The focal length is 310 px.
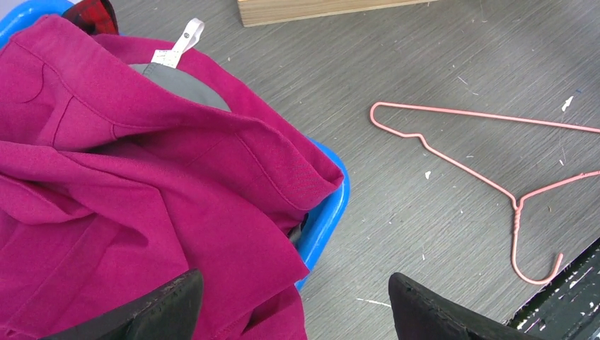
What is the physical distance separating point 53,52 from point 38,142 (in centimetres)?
8.4

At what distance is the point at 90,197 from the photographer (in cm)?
21.9

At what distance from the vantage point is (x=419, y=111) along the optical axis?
1.306ft

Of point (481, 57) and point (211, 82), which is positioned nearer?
point (211, 82)

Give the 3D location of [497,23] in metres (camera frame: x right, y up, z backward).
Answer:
(0.265, 0.198, -0.404)

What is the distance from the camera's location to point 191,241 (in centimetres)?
21.8

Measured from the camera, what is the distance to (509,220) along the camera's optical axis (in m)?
0.389

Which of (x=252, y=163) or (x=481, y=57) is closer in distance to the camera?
(x=252, y=163)

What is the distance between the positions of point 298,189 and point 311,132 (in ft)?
0.565

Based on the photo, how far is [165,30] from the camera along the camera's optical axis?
16.19 inches

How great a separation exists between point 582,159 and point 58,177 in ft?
1.855

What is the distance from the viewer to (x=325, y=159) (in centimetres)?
26.7

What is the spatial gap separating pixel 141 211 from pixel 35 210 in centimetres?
8.7

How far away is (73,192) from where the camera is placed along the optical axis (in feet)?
0.724

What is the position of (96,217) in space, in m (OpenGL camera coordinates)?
(-0.161, -0.036, -0.241)

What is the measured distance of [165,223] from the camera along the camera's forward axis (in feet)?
0.709

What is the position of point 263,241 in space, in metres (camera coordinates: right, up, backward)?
(-0.026, -0.050, -0.218)

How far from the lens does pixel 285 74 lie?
400 millimetres

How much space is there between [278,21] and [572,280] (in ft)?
1.602

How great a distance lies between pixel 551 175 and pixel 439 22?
9.76 inches

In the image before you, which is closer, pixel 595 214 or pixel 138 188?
pixel 138 188
